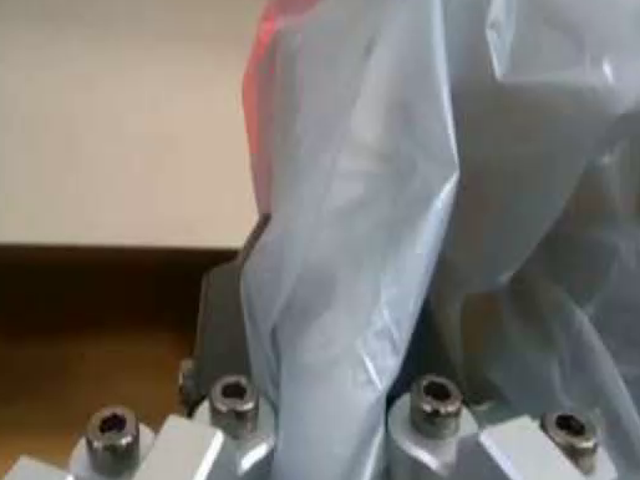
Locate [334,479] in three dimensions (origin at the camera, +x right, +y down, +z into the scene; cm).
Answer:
(0.2, 2.9, 9.8)

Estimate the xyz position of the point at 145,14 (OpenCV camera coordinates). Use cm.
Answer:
(-9.4, -9.1, 31.8)

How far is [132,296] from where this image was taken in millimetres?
689

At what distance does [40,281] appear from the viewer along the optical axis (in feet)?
2.155

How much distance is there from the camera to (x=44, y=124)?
1.056 ft

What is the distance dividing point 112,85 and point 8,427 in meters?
0.316

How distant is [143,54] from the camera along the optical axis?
12.86 inches

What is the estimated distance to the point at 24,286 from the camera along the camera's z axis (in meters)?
0.643

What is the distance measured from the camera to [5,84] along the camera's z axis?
304 millimetres

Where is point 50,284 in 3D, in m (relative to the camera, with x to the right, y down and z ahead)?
(-0.306, 0.038, 0.659)

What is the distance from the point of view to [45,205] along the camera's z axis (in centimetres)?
34.3

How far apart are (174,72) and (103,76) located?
4.0 centimetres

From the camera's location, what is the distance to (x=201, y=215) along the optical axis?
38.6 centimetres

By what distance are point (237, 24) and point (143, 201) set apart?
99mm

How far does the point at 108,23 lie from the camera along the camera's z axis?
313 mm

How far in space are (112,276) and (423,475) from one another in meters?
0.659
